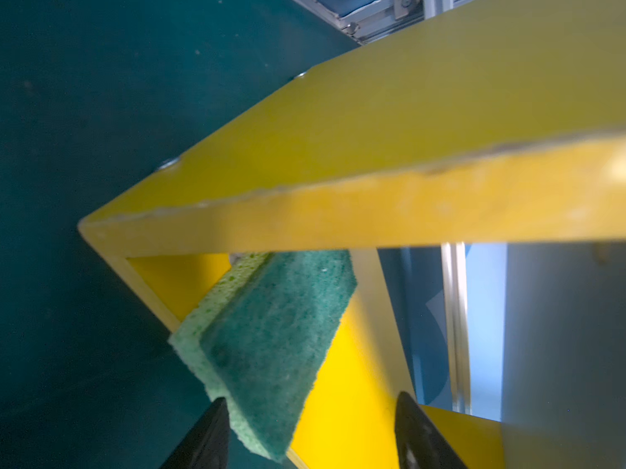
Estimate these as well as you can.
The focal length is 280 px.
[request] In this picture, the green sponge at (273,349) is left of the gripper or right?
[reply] From what I can see, left.
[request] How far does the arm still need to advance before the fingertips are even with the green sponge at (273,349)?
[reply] 2.7 cm more.
